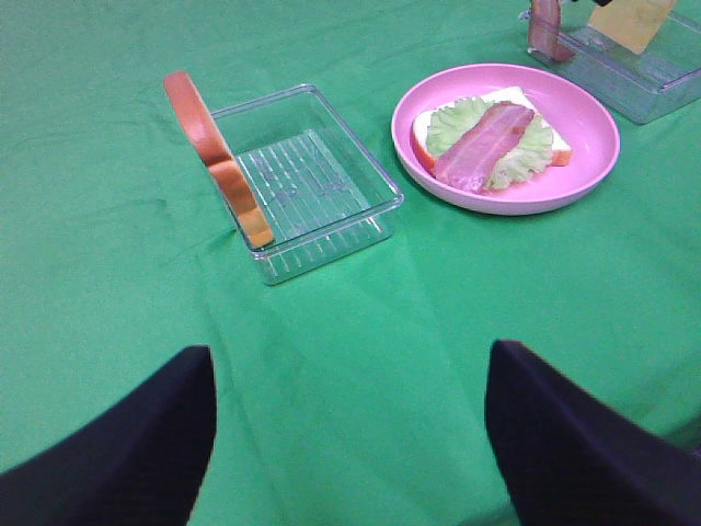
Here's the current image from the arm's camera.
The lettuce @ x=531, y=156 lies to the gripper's right.
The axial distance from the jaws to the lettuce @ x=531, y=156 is 385 millimetres.
